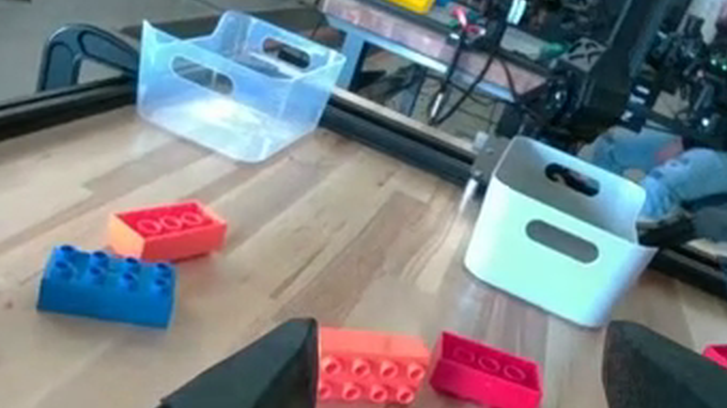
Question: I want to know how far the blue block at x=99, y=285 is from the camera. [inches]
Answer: About 13.6 in

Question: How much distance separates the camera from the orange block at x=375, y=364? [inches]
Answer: About 14.3 in

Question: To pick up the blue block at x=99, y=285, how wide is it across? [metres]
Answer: About 0.035 m

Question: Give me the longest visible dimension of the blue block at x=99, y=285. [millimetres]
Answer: About 63 mm

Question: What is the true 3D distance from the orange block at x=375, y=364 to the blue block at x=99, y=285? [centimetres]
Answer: About 14.5 cm

